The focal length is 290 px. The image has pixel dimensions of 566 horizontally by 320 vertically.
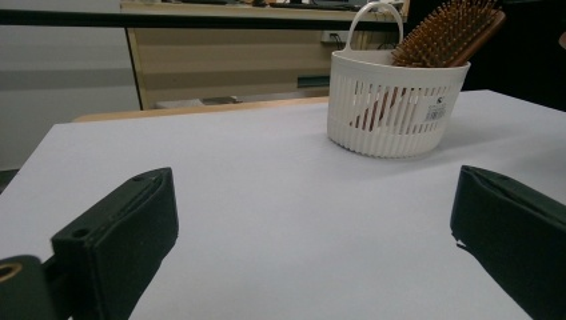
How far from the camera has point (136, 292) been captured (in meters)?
0.070

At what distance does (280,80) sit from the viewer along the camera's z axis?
1.576 metres

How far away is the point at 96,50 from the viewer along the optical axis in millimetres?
1169

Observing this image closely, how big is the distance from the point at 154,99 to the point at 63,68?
0.356 metres

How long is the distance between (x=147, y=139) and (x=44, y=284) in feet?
1.058

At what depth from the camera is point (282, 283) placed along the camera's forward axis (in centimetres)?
17.7

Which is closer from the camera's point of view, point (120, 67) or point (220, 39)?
point (120, 67)

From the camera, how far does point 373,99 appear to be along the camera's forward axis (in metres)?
0.296

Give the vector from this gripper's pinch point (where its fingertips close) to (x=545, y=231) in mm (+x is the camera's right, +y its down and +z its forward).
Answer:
(47, 8, -51)

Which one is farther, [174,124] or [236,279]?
[174,124]

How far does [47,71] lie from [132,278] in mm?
1446

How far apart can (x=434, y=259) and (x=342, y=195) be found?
0.089m

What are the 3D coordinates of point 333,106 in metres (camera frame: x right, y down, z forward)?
(0.058, -0.063, 0.338)

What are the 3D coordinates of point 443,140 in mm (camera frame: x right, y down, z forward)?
(212, -26, 381)

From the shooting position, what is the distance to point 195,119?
1.343ft

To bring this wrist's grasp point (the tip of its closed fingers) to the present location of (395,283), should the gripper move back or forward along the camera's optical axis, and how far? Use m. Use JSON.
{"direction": "forward", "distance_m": 0.066}

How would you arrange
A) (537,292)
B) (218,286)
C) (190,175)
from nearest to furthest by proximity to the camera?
1. (537,292)
2. (218,286)
3. (190,175)

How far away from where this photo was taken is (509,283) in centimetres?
7.2

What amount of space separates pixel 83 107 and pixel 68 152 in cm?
114.8

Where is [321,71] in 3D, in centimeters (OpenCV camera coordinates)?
(21.2, -50.3, 163.7)

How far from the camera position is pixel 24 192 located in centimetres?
24.4

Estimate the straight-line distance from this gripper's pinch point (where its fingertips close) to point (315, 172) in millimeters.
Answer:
182

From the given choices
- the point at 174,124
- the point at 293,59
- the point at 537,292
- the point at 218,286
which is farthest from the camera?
the point at 293,59

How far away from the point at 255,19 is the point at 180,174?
96.7cm

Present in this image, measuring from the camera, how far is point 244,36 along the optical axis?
54.33 inches

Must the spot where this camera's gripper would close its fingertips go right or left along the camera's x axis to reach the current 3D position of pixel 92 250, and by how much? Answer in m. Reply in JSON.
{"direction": "left", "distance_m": 0.046}

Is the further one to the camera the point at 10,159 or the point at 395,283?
the point at 10,159
